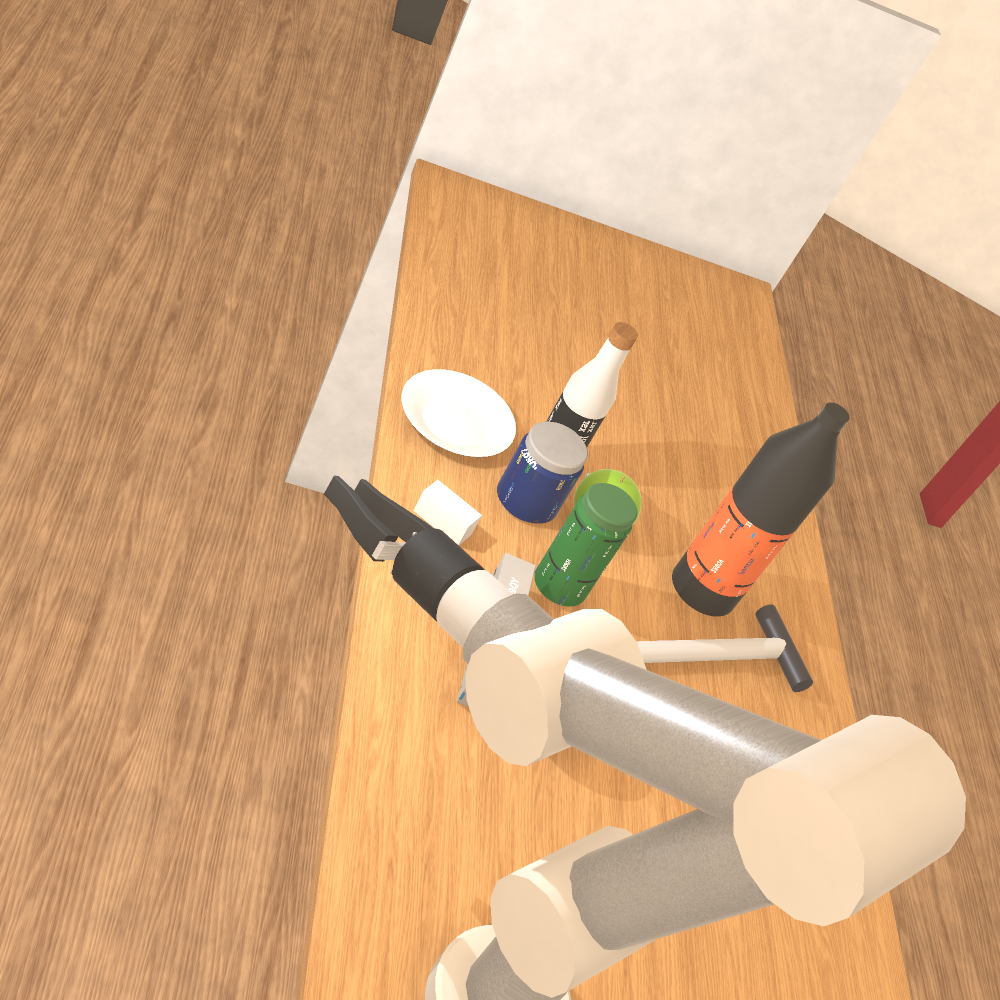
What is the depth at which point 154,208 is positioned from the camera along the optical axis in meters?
2.998

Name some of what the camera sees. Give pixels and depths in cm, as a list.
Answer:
- bottle (760, 513): 151.2 cm
- hammer (738, 649): 157.4 cm

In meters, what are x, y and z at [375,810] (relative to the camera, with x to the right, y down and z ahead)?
(-0.118, 0.294, 1.273)

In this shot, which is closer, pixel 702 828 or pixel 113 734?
pixel 702 828

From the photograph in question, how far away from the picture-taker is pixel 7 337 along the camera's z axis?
2.569 m

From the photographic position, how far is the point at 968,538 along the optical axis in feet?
10.885

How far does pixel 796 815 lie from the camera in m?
0.788

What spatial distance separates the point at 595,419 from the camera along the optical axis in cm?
161.4

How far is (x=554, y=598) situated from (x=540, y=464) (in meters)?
0.156

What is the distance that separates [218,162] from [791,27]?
1.690 meters

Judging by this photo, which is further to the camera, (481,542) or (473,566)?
(481,542)

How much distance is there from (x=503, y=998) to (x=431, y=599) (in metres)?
0.333

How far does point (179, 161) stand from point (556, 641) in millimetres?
2449

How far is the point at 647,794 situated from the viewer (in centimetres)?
140.8

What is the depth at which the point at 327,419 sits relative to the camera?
97.20 inches

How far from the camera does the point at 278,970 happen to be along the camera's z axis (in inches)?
76.14

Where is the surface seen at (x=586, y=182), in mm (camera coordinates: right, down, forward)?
(136, -498, 2105)

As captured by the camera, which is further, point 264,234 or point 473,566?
point 264,234
